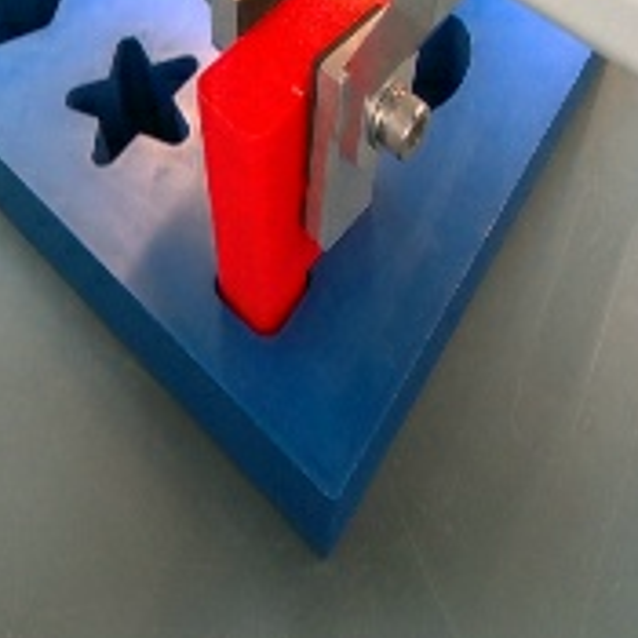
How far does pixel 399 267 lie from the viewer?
0.17 metres

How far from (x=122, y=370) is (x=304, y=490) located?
87mm

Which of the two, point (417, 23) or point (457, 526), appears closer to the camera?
point (417, 23)

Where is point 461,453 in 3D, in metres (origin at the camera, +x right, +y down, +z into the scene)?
(0.047, 0.034, 0.199)

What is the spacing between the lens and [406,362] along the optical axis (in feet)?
0.51

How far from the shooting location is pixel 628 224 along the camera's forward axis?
23.9cm

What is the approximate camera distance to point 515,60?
0.669 feet

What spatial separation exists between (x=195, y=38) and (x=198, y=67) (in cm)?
1.0

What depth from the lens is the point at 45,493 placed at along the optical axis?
0.18 m

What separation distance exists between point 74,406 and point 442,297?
129 mm

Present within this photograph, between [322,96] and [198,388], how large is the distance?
0.08m

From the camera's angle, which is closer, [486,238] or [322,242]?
[322,242]

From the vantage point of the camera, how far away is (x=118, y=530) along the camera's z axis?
182 millimetres

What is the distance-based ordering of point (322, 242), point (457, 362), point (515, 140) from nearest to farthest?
point (322, 242) → point (515, 140) → point (457, 362)

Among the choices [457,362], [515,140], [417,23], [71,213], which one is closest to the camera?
[417,23]

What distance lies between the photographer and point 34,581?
0.17 m

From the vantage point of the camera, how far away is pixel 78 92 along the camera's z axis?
0.19 meters

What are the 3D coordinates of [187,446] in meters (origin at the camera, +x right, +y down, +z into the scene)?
(-0.045, 0.033, 0.194)

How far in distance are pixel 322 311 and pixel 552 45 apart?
0.12 m

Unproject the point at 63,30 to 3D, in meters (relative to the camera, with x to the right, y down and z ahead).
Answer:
(-0.094, -0.080, 0.199)

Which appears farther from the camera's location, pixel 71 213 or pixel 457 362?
pixel 457 362

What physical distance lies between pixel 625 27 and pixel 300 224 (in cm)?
8.4

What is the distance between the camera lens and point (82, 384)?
0.20m
